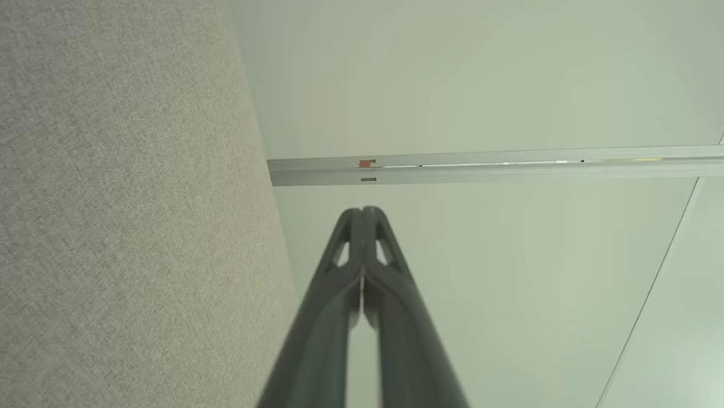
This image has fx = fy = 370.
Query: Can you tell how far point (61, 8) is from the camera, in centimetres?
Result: 16 cm
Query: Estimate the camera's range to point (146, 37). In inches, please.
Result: 9 in
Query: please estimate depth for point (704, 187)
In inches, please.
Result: 30 in
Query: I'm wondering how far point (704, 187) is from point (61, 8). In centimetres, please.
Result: 105 cm
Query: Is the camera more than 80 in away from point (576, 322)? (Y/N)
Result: N
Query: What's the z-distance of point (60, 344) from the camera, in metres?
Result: 0.16 m
